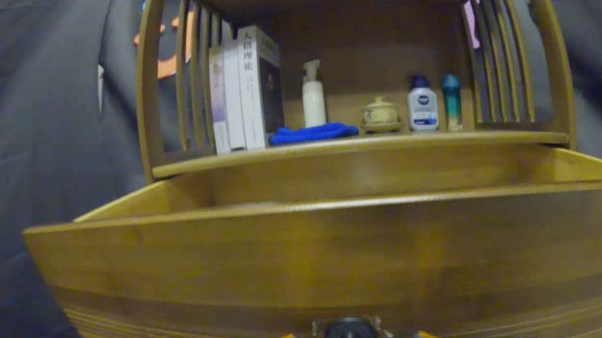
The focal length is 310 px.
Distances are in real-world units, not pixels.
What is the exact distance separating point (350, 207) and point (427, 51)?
629mm

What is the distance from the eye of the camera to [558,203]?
10.7 centimetres

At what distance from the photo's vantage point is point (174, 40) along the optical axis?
991mm

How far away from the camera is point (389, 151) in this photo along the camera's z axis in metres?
0.342

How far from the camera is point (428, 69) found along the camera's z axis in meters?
0.607

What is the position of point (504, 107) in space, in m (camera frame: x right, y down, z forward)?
(0.337, -0.138, 0.438)

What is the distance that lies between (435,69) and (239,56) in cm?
40.9

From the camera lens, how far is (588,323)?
0.106 meters

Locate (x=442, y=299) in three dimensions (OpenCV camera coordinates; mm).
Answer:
(67, 72, 125)

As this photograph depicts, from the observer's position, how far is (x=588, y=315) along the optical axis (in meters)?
0.106

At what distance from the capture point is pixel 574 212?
0.345 feet

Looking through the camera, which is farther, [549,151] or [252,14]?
[252,14]

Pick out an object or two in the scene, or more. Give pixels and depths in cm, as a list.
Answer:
- countertop (363, 141): 32.3 cm
- blue cloth (313, 133): 53.8 cm
- cabinet (354, 41): 63.5 cm
- drawer (368, 252): 12.9 cm

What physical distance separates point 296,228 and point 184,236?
0.199 feet

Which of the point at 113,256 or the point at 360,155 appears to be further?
the point at 360,155

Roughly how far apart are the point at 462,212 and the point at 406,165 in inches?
9.18

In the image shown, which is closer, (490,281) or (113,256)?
(490,281)

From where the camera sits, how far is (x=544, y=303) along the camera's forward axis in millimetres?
113
